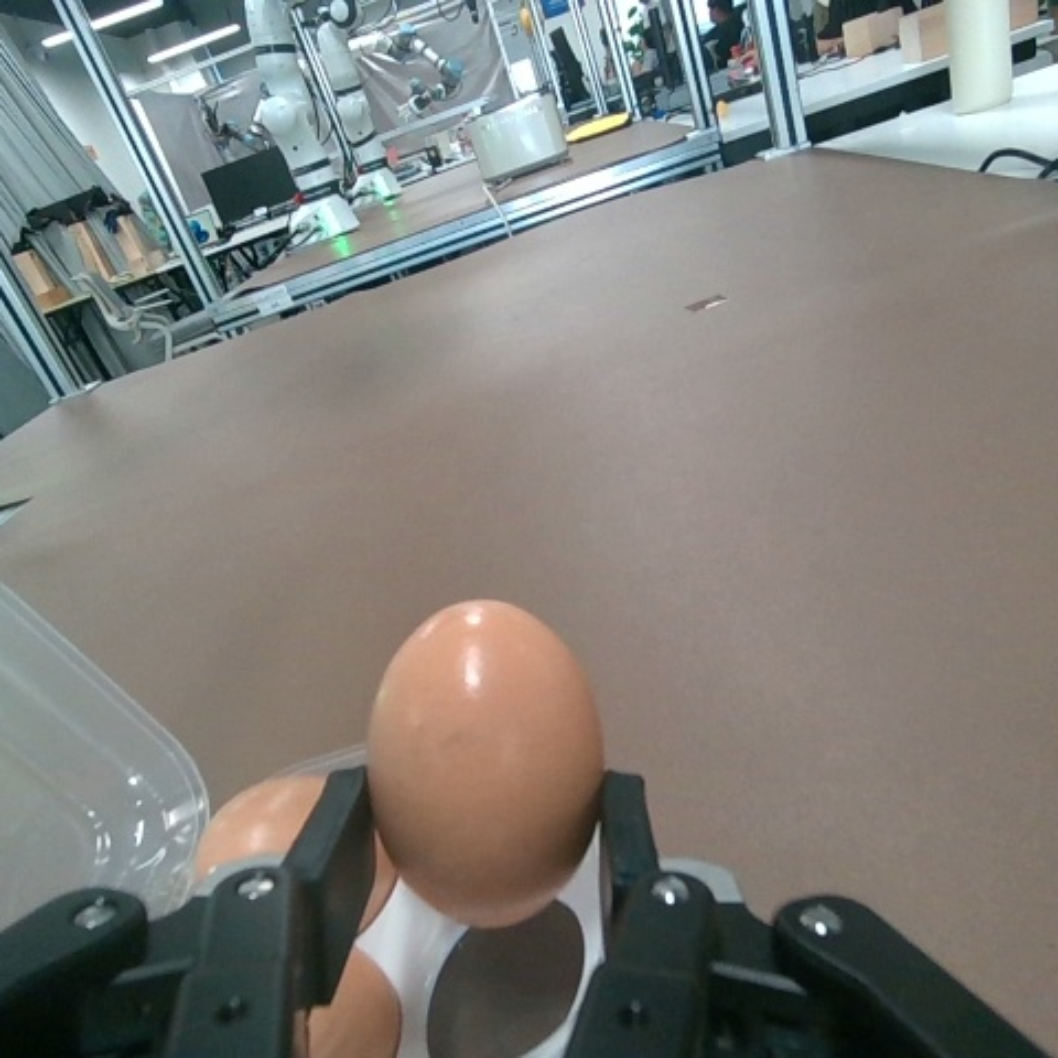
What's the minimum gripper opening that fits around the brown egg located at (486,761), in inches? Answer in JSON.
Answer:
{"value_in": 1.6}
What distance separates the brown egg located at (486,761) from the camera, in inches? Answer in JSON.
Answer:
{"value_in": 5.5}
